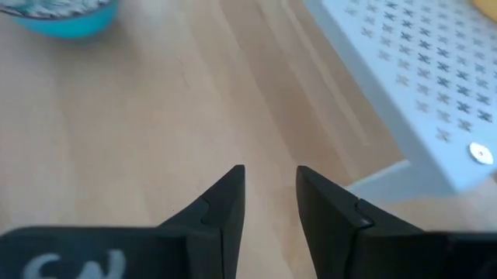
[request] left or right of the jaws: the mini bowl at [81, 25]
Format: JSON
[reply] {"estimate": "left"}
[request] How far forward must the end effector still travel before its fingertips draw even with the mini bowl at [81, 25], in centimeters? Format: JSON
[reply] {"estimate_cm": 15.4}
